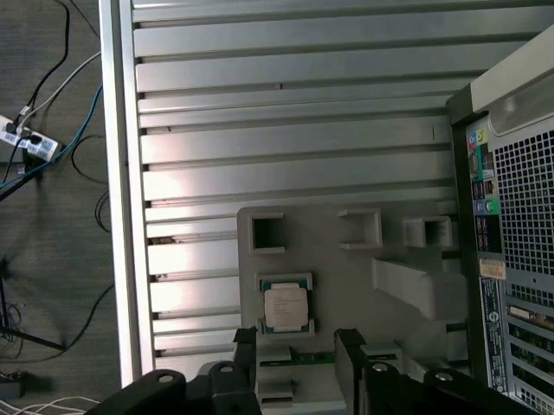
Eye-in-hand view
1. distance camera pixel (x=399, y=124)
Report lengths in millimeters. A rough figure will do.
375 millimetres.
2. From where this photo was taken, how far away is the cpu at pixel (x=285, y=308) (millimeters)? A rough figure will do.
343 millimetres.
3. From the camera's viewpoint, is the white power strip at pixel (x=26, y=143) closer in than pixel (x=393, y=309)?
No.
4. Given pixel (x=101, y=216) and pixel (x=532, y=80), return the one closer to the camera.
Pixel (x=532, y=80).
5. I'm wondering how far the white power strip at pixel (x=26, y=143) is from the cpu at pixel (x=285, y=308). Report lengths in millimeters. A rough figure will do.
1203 millimetres.
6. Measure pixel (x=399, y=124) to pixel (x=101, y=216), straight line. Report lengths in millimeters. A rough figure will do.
1080 millimetres.
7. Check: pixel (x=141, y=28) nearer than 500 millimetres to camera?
Yes.
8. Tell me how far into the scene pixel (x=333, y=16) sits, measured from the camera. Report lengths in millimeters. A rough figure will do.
378 millimetres.
